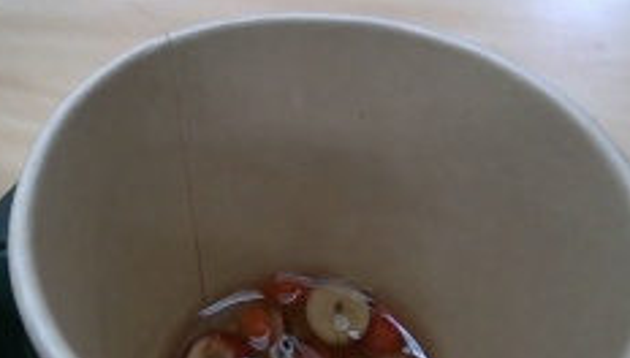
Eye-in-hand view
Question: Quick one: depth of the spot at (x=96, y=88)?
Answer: Its depth is about 0.081 m.

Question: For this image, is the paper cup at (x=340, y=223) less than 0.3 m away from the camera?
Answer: yes

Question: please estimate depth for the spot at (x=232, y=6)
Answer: Its depth is about 0.263 m.

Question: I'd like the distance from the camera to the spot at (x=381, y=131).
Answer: About 0.110 m from the camera.

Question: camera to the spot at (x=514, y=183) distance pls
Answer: About 0.094 m from the camera.

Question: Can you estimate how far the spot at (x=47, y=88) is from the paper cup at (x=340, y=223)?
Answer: It's about 0.150 m.

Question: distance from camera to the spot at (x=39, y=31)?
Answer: 0.249 m, roughly.

